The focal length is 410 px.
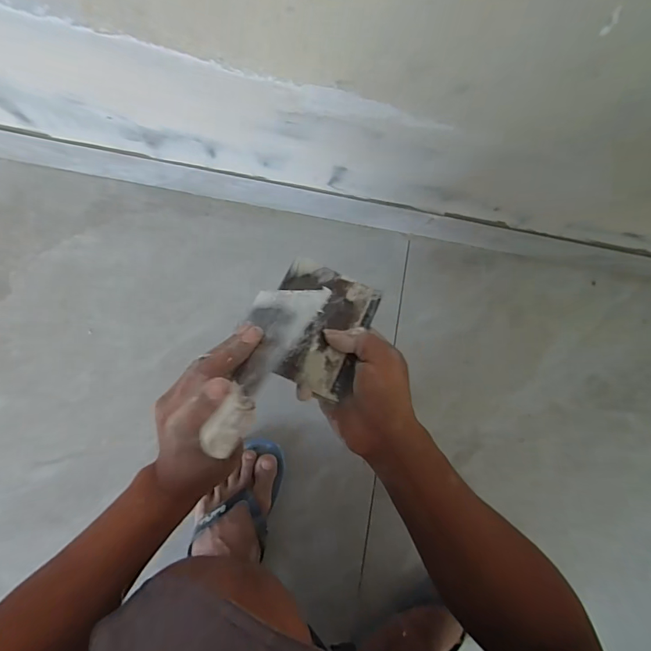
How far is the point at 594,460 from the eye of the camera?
0.620 meters

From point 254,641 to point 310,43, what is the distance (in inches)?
12.55

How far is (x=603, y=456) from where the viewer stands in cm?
61.8

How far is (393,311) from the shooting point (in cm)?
60.6

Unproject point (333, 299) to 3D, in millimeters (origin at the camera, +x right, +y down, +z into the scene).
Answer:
(8, -24, 378)

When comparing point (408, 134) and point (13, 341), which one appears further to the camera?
point (13, 341)

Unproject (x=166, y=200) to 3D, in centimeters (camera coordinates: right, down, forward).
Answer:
(-21.8, -17.1, 56.6)

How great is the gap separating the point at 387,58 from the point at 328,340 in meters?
0.203

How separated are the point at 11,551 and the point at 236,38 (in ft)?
2.120

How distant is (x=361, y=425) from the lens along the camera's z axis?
0.335m

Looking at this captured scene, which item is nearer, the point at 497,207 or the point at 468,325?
the point at 497,207

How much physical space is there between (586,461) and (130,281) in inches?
27.93

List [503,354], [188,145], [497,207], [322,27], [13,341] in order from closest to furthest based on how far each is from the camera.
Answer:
[322,27], [188,145], [497,207], [13,341], [503,354]

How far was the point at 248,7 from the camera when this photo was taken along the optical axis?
22.5cm

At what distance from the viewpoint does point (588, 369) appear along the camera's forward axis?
2.082ft

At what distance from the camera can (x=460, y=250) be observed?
2.023 feet

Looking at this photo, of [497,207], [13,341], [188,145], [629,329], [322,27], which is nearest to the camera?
[322,27]

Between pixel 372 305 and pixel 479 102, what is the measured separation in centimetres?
17.8

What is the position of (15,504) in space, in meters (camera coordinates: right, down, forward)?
(-0.405, 0.233, 0.539)

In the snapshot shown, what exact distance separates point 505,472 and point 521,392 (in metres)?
0.125

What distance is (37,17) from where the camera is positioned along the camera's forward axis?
0.254 m

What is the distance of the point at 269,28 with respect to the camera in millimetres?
236
